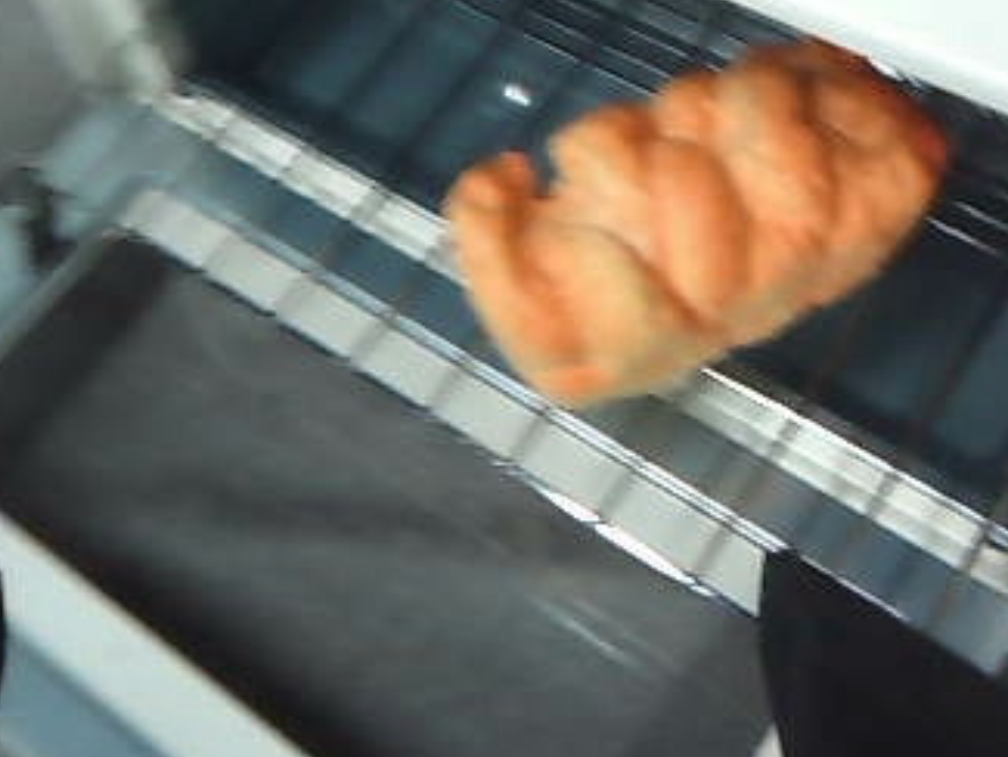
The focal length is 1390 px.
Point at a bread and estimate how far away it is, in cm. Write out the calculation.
Pixel: (711, 209)
Opposite edges: (478, 316), (925, 115)
Apparent span = √((925 − 478)² + (316 − 115)²) = 490 px
True span ≈ 10.3 cm
Distance = focal length × true span / apparent span = 1390 × 10.3 / 490 = 29.2 cm
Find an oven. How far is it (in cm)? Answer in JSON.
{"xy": [389, 671], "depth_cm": 37.0}
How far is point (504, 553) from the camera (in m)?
0.383
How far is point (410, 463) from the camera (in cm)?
40.1
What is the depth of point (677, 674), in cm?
35.9
